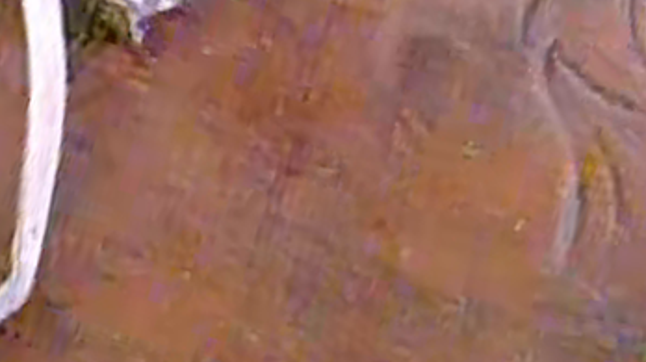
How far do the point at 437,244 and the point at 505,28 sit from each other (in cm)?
9.9

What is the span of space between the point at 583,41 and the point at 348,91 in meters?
0.085

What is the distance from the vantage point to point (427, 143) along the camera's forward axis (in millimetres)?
487

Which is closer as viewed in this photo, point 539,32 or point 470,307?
point 470,307

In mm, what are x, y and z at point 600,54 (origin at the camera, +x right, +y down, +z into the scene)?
(97, -44, 500)

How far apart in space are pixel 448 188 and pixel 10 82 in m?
0.154

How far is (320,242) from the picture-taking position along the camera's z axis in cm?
47.0

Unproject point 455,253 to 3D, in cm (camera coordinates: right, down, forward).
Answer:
(4.2, 2.3, 45.8)

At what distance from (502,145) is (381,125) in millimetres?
42

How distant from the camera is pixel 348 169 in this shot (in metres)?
0.488

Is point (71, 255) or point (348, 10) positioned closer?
point (71, 255)

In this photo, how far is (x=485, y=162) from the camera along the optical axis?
0.482 metres

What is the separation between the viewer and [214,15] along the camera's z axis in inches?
20.55

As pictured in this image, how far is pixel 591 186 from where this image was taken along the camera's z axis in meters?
0.471

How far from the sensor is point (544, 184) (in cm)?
47.5

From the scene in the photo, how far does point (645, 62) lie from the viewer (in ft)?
1.628

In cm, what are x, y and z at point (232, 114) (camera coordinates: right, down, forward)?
(-3.1, -2.3, 50.4)

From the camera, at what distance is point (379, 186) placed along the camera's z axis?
0.482 metres

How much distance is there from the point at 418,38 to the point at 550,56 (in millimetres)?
47
